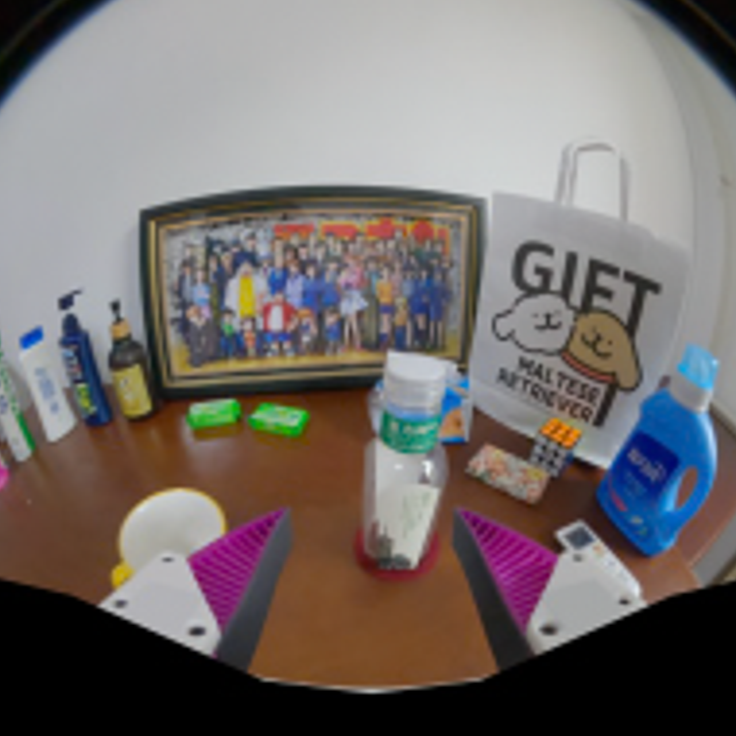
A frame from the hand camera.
1. Say the depth of pixel x=300, y=563.
28.6 centimeters.
2. the depth at the table @ x=327, y=594?
The camera is 25.7 centimeters from the table @ x=327, y=594.
3. Which one is more in the foreground, pixel x=362, y=431 or pixel x=354, y=466?
Should be pixel x=354, y=466.
4. Is pixel x=284, y=633 more than 40 centimeters from where the picture was taken? Reply YES or NO.
NO
5. What's the z-distance of pixel x=575, y=338 from the camera?
38.7 centimeters, roughly.
